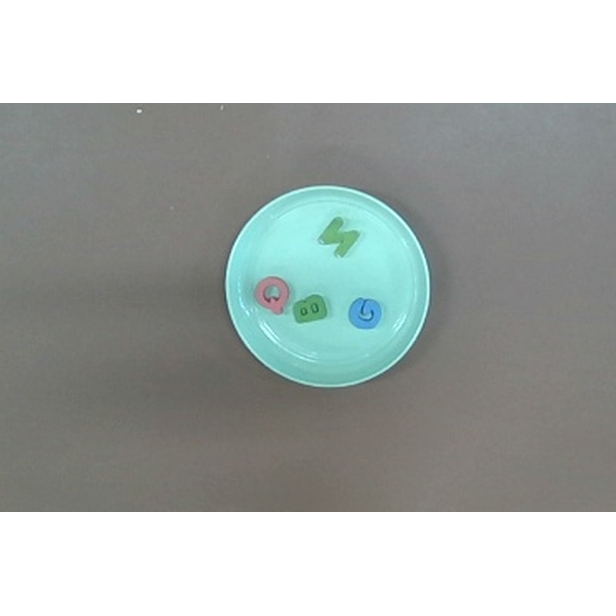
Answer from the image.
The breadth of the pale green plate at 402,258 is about 7.8 in.
